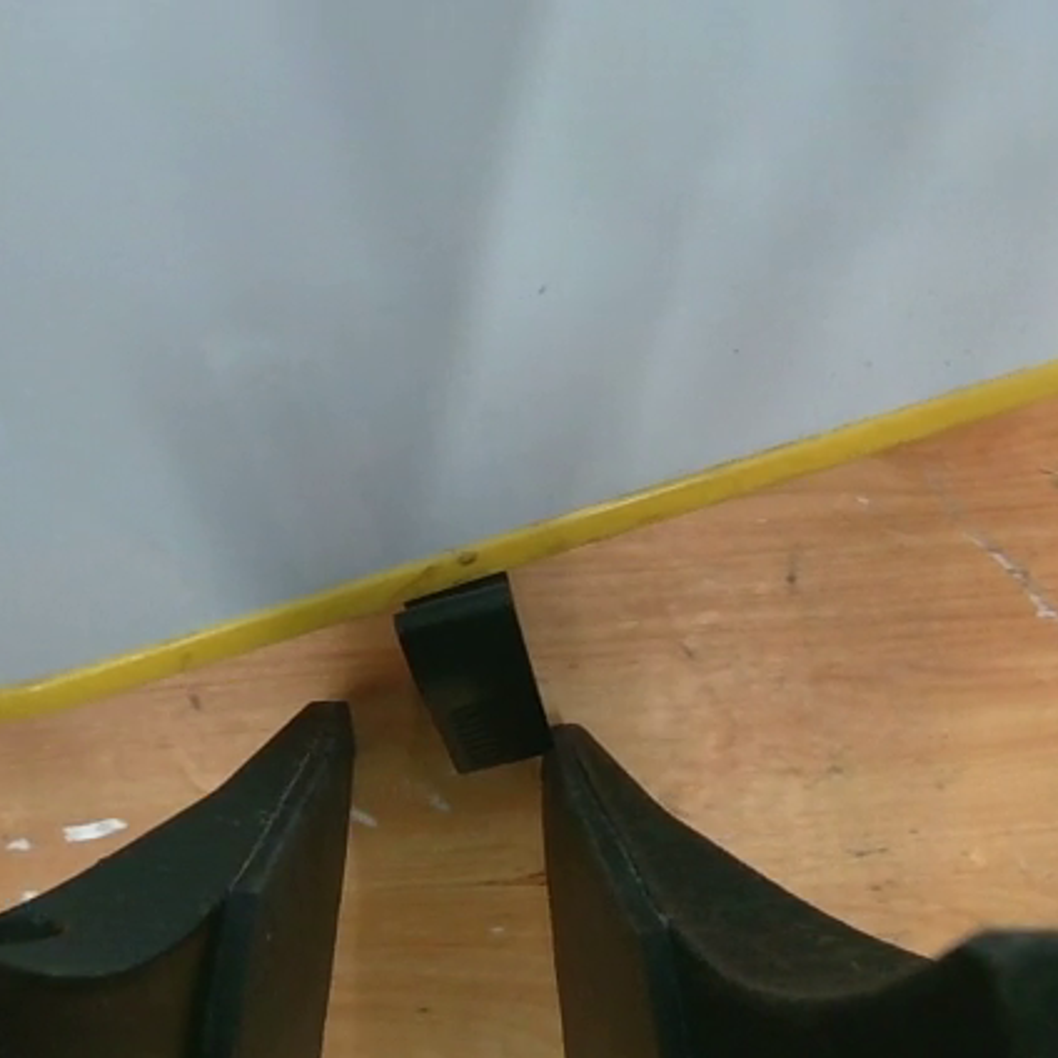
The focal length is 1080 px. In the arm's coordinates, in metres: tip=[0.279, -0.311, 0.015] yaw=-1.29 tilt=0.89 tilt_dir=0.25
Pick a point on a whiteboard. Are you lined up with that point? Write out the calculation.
Whiteboard: pixel (43, 325)
Spot straight below the gripper: (443, 743)
Gap right in the image ≈ -0.034 m
Gap up in the image ≈ 0.040 m
Image right, in the arm's axes = (cos(yaw), sin(yaw)) = (cos(-1.29), sin(-1.29)) = (0.277, -0.961)
Image up, in the arm's axes = (-sin(yaw), cos(yaw)) = (0.961, 0.277)
Move = gap right · image right + gap up · image up = -0.034 · (0.277, -0.961) + 0.040 · (0.961, 0.277) = (0.029, 0.044) m
Goal = tip + move = (0.279, -0.311) + (0.029, 0.044) = (0.308, -0.267) m
Distance to move = √(0.029² + 0.044²) = 0.053 m
Lined up (within 0.02 m)? 0.053 ≥ 0.02, so no
